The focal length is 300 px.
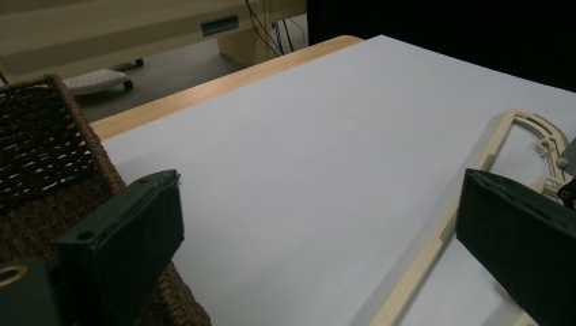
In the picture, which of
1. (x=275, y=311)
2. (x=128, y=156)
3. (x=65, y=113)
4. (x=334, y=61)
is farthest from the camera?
(x=334, y=61)

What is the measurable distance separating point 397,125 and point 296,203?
0.20m

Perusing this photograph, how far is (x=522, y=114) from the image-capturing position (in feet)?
1.30

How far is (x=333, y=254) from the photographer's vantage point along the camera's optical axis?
26.2 centimetres

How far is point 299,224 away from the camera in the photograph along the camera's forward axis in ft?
0.94

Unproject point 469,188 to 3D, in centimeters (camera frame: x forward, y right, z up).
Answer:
(8.5, 5.2, -0.7)

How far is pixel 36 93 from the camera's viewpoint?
0.886 ft

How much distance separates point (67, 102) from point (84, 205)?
0.399ft

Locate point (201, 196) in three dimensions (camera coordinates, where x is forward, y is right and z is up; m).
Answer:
(0.315, -0.093, -0.036)

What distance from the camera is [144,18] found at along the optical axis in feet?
4.11

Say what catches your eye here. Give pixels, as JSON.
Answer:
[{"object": "hanger", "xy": [416, 276]}]

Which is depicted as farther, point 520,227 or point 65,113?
point 65,113

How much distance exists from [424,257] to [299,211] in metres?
0.12

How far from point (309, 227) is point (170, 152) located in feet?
0.67

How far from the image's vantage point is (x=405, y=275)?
243 millimetres

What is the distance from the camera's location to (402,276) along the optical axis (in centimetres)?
24.6

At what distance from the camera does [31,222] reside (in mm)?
288

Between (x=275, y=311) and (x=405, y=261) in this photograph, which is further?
(x=405, y=261)
